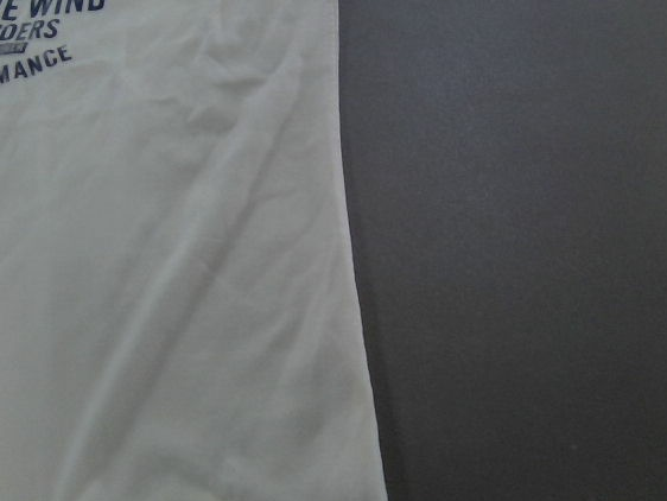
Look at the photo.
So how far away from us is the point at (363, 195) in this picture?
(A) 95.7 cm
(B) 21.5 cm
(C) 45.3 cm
(B) 21.5 cm
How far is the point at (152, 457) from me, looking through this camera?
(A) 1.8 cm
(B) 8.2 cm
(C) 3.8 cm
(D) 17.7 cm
(D) 17.7 cm
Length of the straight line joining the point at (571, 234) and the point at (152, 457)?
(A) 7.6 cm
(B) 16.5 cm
(B) 16.5 cm
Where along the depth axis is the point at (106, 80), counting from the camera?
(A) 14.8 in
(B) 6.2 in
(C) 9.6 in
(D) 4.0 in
(C) 9.6 in
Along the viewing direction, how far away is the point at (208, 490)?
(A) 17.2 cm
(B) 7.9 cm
(A) 17.2 cm
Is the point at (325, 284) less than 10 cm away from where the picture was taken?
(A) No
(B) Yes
(A) No
